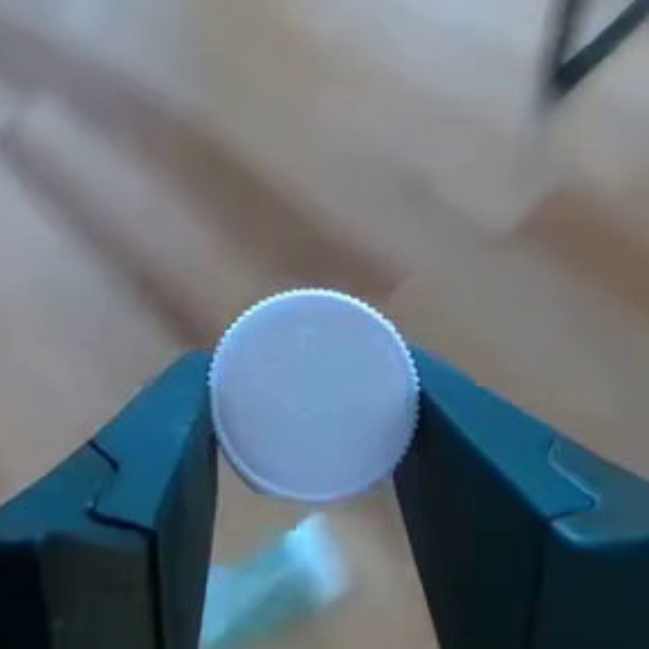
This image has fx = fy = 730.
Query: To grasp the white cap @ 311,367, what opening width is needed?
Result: 2.5 cm
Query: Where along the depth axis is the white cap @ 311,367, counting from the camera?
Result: 9.0 cm
